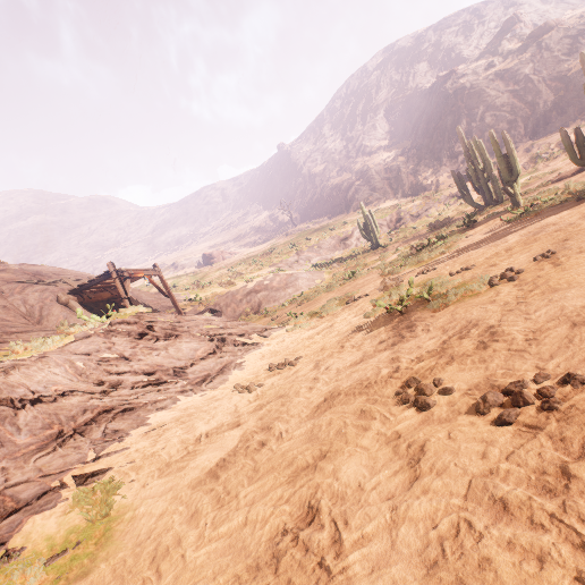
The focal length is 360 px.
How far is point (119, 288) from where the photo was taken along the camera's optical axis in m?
15.4

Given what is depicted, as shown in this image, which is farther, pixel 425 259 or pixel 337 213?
pixel 337 213

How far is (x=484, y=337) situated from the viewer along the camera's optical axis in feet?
14.8

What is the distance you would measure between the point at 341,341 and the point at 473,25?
9684 cm

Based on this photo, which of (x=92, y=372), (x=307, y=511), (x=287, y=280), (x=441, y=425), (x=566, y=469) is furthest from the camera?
(x=287, y=280)

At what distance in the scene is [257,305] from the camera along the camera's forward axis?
22.0 metres

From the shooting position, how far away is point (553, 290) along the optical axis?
4.95 meters

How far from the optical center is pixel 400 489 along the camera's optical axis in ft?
8.48

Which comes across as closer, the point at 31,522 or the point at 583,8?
the point at 31,522

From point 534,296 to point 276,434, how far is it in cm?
403

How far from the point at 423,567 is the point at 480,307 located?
14.8ft

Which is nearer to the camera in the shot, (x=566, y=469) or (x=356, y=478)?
(x=566, y=469)

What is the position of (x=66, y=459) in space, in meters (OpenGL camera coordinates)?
(-3.03, -2.26, -4.91)

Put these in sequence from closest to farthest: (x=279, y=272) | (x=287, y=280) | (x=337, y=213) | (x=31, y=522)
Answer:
1. (x=31, y=522)
2. (x=287, y=280)
3. (x=279, y=272)
4. (x=337, y=213)

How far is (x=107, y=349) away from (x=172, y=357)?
1374 millimetres

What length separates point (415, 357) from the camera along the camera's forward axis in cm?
485

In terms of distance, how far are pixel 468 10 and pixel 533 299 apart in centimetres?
10226

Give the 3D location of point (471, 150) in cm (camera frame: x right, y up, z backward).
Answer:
(1145, 904, -2315)

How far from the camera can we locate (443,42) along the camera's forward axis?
78376 mm

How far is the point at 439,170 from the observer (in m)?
53.8

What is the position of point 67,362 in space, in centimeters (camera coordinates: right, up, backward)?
(-430, -135, -708)

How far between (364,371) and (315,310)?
8.77 metres

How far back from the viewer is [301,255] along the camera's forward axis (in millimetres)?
36775
